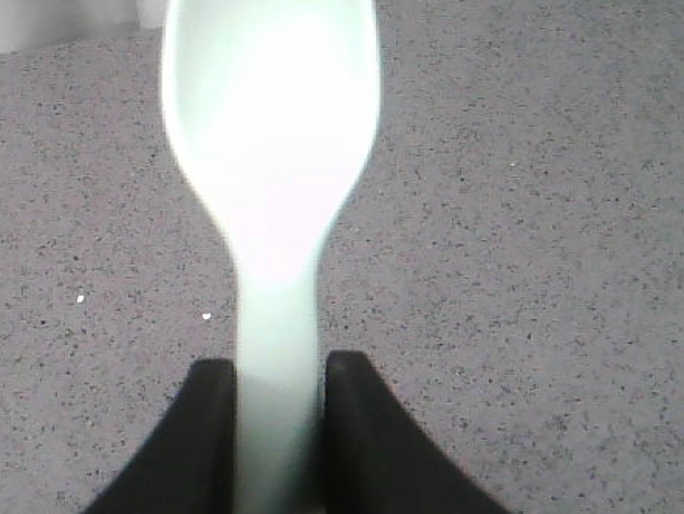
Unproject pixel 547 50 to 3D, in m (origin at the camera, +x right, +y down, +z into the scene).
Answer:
(0.155, -0.157, 0.594)

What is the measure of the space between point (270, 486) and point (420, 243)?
1.235 ft

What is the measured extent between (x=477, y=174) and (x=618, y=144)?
10.3 cm

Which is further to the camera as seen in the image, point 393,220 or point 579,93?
point 579,93

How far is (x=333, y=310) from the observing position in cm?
44.8

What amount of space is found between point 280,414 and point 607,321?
1.239 ft

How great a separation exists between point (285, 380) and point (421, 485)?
39mm

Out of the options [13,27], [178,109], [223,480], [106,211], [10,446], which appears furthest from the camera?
[13,27]

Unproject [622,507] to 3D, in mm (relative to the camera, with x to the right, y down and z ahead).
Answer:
(135, 121, 398)

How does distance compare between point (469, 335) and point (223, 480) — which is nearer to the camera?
point (223, 480)

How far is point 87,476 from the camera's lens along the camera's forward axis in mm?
384

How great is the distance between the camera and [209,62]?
11.5 cm

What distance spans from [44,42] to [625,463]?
48.7 cm

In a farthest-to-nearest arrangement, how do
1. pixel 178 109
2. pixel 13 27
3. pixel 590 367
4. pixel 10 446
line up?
pixel 13 27, pixel 590 367, pixel 10 446, pixel 178 109

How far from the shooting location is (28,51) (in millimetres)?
560

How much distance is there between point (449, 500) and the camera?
0.266ft

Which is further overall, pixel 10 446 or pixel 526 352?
pixel 526 352

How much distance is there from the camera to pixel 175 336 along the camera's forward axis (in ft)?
1.41

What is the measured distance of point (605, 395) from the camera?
16.99 inches

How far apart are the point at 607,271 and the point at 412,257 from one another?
0.12 meters

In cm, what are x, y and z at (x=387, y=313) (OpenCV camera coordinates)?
(2.6, 3.3, 45.0)

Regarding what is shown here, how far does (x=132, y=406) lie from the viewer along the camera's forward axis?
0.41 metres

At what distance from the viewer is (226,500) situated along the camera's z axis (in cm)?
10.2
